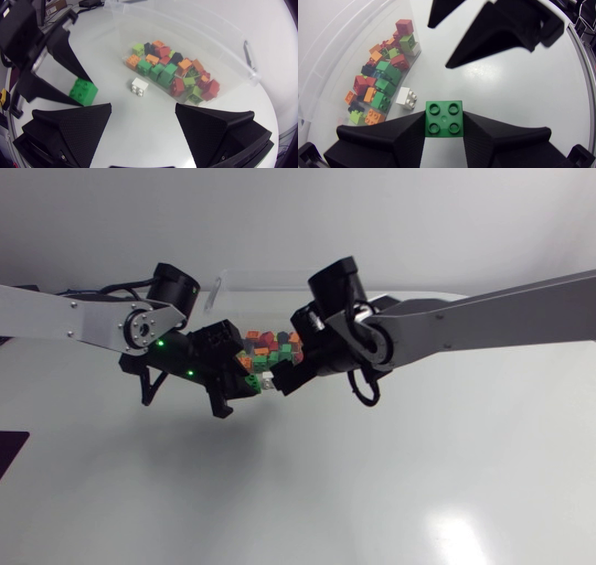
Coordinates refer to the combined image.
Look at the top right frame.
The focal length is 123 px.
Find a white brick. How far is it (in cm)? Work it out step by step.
Location: (406, 97)
Edges: (403, 107), (410, 88)
Apparent size = √((410 − 403)² + (107 − 88)²) = 20 px
Physical size ≈ 3.6 cm
Depth = focal length × physical size / apparent size = 123 × 3.6 / 20 = 22.1 cm
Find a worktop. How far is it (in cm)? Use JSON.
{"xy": [508, 102], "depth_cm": 19.7}
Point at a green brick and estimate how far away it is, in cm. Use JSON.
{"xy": [444, 118], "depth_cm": 9.8}
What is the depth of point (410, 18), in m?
0.21
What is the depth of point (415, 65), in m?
0.28
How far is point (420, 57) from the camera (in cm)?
28.7
